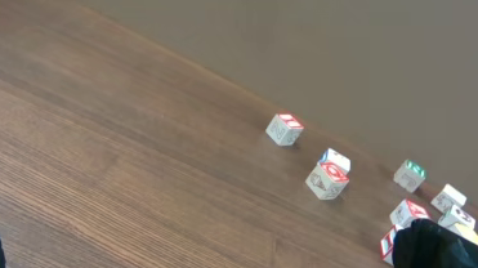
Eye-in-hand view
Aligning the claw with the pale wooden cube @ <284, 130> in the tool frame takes 9.9 centimeters right and 20.2 centimeters down.
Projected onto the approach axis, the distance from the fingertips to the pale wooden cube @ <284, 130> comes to 38.4 centimeters.
